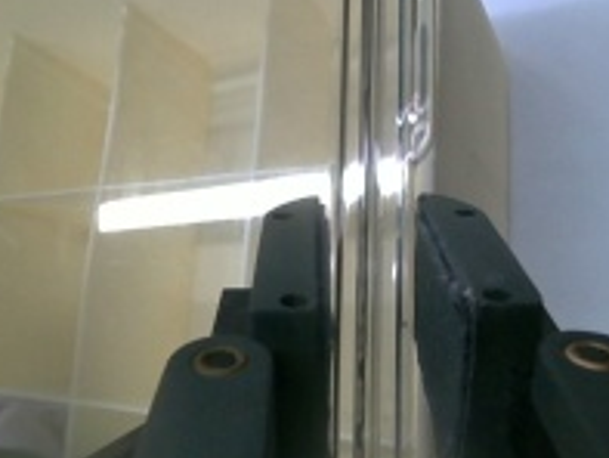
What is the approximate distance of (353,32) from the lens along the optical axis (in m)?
0.110

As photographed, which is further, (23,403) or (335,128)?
(23,403)

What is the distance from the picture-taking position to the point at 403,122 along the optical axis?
0.335ft

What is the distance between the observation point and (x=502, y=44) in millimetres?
211

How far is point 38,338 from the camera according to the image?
232 mm

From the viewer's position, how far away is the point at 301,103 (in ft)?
0.628

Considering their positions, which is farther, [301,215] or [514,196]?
[514,196]

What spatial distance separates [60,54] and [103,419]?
0.131 metres

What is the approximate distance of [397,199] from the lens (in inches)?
3.87

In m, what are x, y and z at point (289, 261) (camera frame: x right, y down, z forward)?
(-0.002, 0.004, 0.086)

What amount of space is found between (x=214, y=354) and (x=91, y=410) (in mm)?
143

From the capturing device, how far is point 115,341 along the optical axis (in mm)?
207

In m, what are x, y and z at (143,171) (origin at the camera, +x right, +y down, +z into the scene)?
(-0.052, -0.018, 0.217)

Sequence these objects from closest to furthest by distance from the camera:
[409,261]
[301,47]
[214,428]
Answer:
1. [214,428]
2. [409,261]
3. [301,47]

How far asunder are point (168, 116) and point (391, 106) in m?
0.133

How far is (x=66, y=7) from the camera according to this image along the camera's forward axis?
219mm

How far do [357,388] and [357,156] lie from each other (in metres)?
0.034

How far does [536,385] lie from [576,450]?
0.038 ft

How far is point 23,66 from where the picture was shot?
0.240 metres

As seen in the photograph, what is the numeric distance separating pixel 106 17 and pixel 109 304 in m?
0.094

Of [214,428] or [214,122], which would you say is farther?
[214,122]

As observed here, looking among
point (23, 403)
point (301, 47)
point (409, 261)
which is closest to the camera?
point (409, 261)

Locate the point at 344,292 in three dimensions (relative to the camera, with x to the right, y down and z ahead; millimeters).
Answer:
(6, 9, 94)
